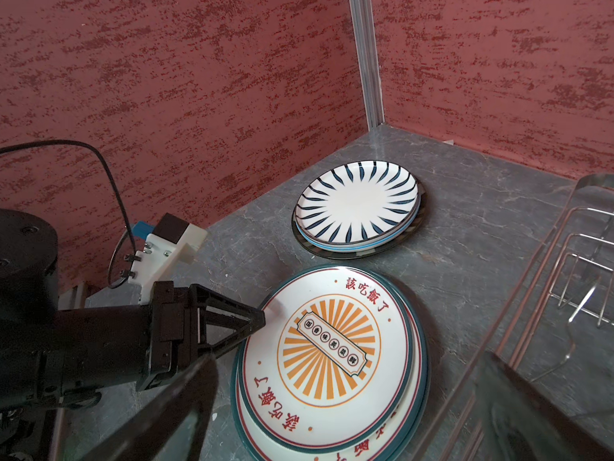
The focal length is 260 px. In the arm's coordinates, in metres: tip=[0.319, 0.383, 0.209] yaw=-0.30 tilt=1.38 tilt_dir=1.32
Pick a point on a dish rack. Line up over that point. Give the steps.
Dish rack: pixel (606, 326)
Spot straight below the gripper: below the picture
Gap right in the picture ≈ 0.223 m
Gap up in the picture ≈ 0.098 m
Picture right, in the arm's axes = (cos(yaw), sin(yaw)) = (cos(-0.30), sin(-0.30)) = (0.955, -0.296)
Picture up, in the arm's axes = (-sin(yaw), cos(yaw)) = (0.296, 0.955)
Move = gap right * picture right + gap up * picture up = 0.223 * (0.955, -0.296) + 0.098 * (0.296, 0.955) = (0.242, 0.028) m
Goal = tip + move = (0.319, 0.383) + (0.242, 0.028) = (0.561, 0.411) m
Distance to move = sqrt(0.242^2 + 0.028^2) = 0.244 m
Lined up before the move (within 0.02 m)? 0.244 >= 0.02, so no
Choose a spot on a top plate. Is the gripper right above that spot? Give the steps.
Top plate: pixel (358, 200)
Spot straight below the gripper: below the picture
Gap right in the picture ≈ -0.003 m
Gap up in the picture ≈ 0.322 m
Picture right, in the arm's axes = (cos(yaw), sin(yaw)) = (cos(-0.30), sin(-0.30)) = (0.955, -0.296)
Picture up, in the arm's axes = (-sin(yaw), cos(yaw)) = (0.296, 0.955)
Move = gap right * picture right + gap up * picture up = -0.003 * (0.955, -0.296) + 0.322 * (0.296, 0.955) = (0.092, 0.308) m
Goal = tip + move = (0.319, 0.383) + (0.092, 0.308) = (0.411, 0.691) m
Distance to move = sqrt(0.092^2 + 0.308^2) = 0.321 m
Lined up (within 0.02 m)? 0.321 >= 0.02, so no
